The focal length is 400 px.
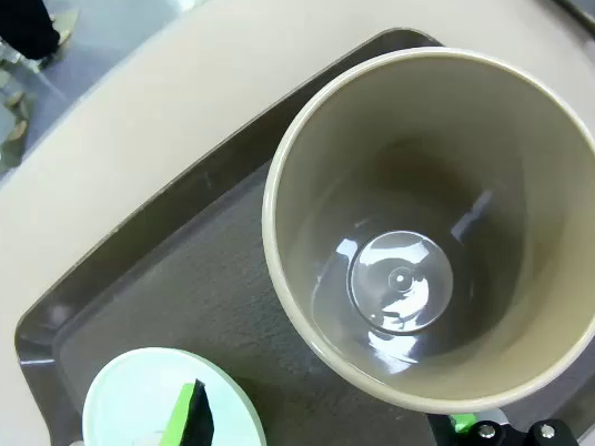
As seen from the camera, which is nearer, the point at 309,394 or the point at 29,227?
the point at 309,394

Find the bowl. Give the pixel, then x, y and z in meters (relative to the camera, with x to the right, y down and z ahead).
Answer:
(131, 403), at (-0.103, 0.111, 0.218)

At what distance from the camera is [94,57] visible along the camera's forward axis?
4.443 ft

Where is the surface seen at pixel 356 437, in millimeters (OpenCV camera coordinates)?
(36, 130, 219)

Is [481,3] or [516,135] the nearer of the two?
[516,135]

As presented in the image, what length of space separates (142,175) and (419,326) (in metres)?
0.21

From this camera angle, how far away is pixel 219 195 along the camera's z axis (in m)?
0.26

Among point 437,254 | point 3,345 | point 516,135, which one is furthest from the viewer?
point 3,345

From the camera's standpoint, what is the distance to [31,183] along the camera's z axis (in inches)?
11.05

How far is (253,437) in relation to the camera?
0.649 ft

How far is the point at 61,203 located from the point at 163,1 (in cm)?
145.9

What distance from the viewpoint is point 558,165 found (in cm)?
11.7

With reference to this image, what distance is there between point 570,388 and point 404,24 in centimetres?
29.3

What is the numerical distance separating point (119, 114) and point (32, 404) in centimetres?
23.7

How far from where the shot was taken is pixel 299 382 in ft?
0.76

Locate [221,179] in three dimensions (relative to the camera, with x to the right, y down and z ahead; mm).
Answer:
(-50, -29, 258)

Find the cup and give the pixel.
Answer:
(443, 226)

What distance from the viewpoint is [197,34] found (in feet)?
0.97

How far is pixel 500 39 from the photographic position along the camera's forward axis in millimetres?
280
